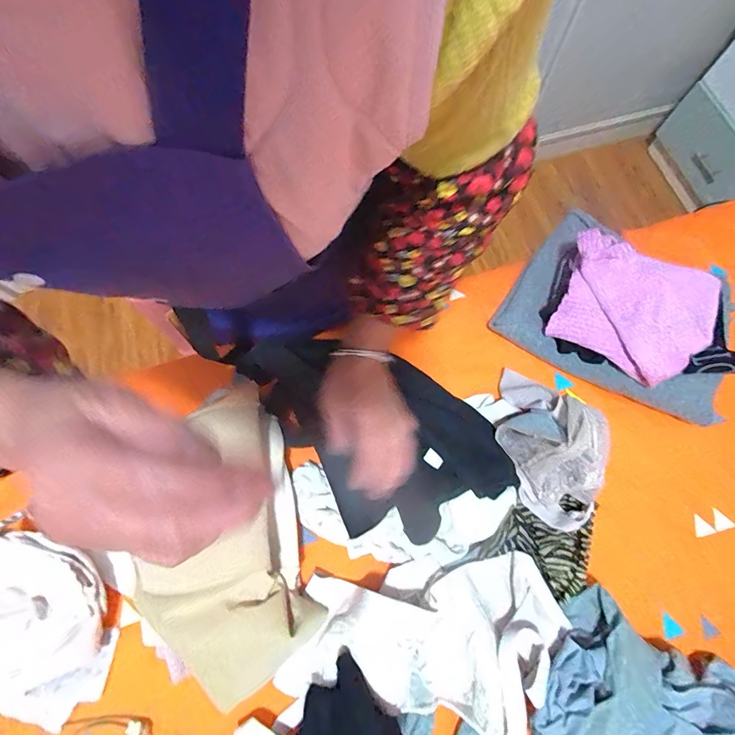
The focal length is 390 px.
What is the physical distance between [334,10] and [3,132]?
0.410ft

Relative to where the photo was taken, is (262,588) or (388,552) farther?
(388,552)

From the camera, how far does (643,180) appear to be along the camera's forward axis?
1256 mm

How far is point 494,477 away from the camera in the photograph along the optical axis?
16.77 inches

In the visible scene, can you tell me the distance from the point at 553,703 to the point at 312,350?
1.572ft

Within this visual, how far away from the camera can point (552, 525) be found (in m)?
0.495

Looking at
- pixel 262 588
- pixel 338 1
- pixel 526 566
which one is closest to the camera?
pixel 338 1

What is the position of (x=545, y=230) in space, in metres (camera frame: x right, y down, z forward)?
(0.564, -0.433, 1.221)

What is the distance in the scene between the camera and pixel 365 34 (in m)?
0.104

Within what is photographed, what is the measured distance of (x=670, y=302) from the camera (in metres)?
0.509

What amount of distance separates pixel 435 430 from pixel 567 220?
427 mm

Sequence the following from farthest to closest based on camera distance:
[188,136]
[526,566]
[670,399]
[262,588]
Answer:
[670,399] → [526,566] → [262,588] → [188,136]

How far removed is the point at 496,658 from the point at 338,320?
437 millimetres

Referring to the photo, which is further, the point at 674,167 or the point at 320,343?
the point at 674,167

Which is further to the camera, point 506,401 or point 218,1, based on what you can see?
point 506,401

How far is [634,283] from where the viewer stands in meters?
0.510

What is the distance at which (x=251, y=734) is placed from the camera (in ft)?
1.388

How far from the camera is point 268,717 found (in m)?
0.441

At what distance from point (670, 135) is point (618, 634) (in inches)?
55.96

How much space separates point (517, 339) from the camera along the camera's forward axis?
565mm

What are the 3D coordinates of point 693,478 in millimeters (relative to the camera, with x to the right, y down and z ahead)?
(457, 155, 539)

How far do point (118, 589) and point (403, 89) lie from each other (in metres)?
0.602

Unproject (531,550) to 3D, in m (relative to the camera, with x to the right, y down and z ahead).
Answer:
(0.204, 0.227, 0.478)
